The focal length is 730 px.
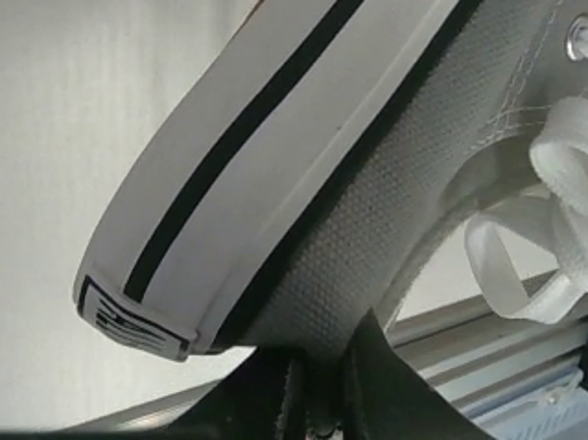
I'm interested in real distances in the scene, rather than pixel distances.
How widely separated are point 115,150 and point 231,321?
0.15 metres

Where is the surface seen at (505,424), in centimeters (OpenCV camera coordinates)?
(14.8, 14.3, 49.9)

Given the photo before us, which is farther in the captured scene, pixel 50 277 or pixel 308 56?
pixel 50 277

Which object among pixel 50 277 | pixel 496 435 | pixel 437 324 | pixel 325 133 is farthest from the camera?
pixel 496 435

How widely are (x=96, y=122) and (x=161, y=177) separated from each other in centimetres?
14.1

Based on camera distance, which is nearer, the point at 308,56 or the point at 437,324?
the point at 308,56

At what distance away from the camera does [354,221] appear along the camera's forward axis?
10.6 centimetres

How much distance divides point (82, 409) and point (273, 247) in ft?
0.72

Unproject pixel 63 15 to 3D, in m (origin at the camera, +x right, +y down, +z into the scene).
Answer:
(-0.067, -0.060, 0.214)

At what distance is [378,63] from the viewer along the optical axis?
0.10 metres

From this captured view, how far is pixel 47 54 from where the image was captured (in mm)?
218

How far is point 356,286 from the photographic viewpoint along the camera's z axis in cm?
11.0

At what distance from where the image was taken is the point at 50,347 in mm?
270

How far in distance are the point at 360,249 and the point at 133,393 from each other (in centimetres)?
22.0

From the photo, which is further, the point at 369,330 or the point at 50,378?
the point at 50,378

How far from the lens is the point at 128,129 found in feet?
0.80

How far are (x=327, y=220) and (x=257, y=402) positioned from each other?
0.03 metres

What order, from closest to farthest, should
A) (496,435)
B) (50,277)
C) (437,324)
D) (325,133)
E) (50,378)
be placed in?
(325,133) < (50,277) < (50,378) < (437,324) < (496,435)

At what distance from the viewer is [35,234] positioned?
24.5 cm

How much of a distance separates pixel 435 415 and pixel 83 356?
0.727ft

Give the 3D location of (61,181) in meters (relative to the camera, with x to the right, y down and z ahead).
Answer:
(-0.076, -0.013, 0.240)

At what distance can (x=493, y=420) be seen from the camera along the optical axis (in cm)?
48.7

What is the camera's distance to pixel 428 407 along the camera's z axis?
8.6 cm
